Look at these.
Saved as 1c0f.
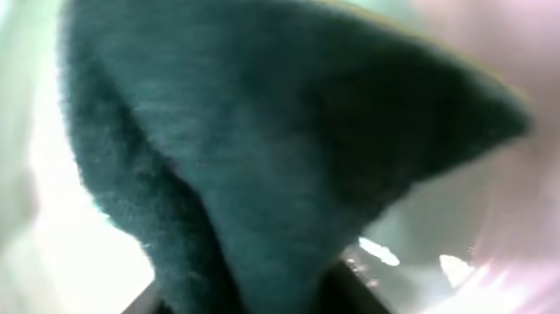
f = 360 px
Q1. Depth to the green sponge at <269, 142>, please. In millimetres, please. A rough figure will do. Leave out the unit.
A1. 72

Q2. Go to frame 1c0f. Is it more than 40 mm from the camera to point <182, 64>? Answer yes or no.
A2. Yes

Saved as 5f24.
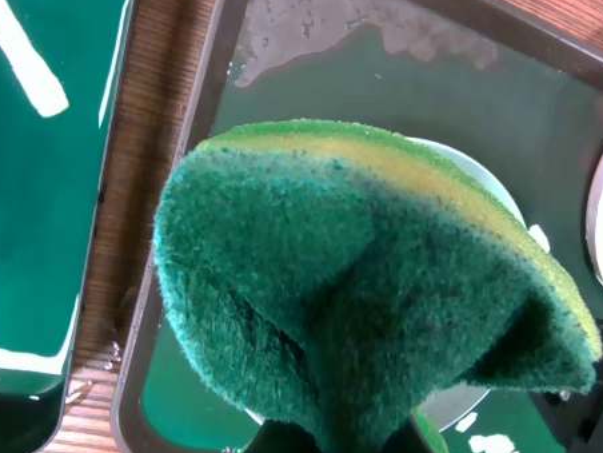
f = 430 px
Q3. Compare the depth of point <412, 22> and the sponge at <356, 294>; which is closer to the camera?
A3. sponge at <356, 294>

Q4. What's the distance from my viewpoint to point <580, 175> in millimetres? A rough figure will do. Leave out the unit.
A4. 260

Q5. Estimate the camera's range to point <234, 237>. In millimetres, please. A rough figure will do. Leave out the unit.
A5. 70

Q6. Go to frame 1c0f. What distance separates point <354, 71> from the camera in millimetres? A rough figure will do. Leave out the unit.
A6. 76

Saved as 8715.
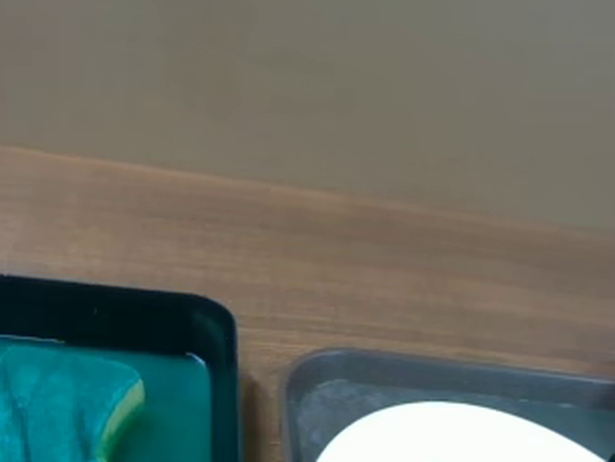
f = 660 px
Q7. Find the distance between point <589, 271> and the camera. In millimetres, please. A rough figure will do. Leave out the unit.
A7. 597

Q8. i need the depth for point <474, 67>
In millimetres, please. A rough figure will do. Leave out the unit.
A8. 590

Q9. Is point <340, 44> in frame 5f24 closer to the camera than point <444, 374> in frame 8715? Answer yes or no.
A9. Yes

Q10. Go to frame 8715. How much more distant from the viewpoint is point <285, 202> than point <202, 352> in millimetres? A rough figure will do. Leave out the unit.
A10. 226

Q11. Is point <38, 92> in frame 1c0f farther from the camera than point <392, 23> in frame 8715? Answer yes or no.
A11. No

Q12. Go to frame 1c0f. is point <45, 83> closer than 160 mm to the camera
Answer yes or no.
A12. Yes

